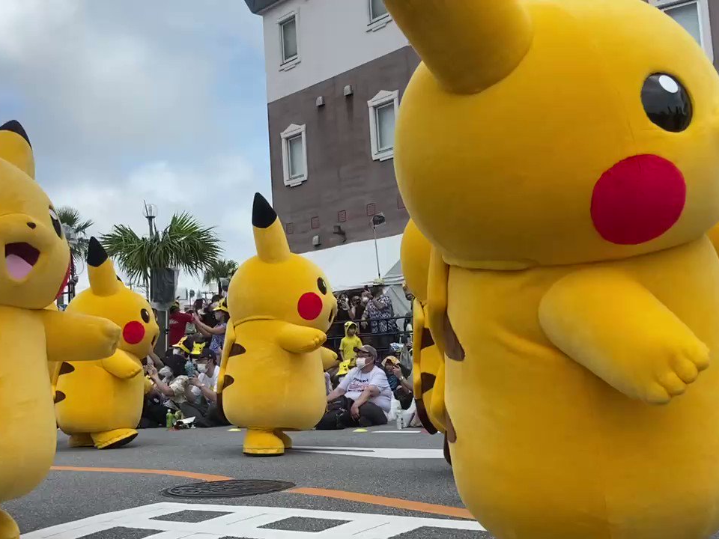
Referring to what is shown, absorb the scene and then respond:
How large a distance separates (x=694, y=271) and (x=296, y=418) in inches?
229

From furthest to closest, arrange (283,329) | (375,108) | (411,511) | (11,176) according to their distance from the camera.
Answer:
(375,108) > (283,329) > (411,511) > (11,176)

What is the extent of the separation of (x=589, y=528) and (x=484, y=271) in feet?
2.85

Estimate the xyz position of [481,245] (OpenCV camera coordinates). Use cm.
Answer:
(39, -7, 274)

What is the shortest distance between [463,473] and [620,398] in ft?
2.10

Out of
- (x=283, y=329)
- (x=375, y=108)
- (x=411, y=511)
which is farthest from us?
(x=375, y=108)

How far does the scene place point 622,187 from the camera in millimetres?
2566

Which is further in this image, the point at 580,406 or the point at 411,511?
the point at 411,511

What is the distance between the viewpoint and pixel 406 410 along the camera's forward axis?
11.7 metres

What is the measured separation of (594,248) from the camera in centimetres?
265

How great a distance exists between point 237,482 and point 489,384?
14.0ft

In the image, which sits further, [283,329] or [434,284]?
[283,329]

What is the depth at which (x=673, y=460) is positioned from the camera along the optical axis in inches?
104

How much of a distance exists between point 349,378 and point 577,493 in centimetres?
989

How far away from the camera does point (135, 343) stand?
938cm

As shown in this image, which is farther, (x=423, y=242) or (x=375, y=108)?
(x=375, y=108)

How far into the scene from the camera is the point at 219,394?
8685 mm

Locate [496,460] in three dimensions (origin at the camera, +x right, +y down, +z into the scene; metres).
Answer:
(0.45, 0.62, 2.83)

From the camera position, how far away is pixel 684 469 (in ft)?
8.69

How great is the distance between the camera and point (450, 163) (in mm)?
2651

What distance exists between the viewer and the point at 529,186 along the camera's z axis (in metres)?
2.58

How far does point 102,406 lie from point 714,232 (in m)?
7.54

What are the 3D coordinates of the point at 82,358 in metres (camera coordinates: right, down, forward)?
(-1.56, 0.50, 4.84)
